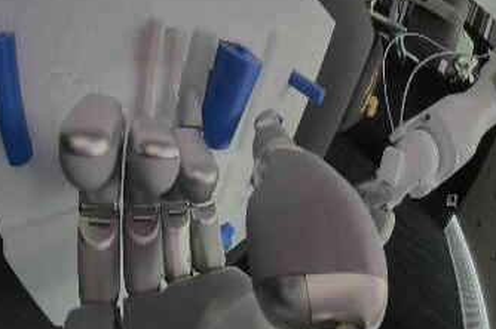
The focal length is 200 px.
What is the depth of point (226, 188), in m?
0.25
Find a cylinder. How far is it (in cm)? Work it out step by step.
Position in the image: (229, 91)
Opposite edges: (205, 90), (247, 103)
Size in the image = √((247 − 205)² + (103 − 90)²) = 44 px
Actual size ≈ 3.0 cm
Distance from the camera = focal length × actual size / size in the image = 200 × 3.0 / 44 = 13.6 cm
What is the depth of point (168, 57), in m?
0.12
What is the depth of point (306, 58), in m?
0.24
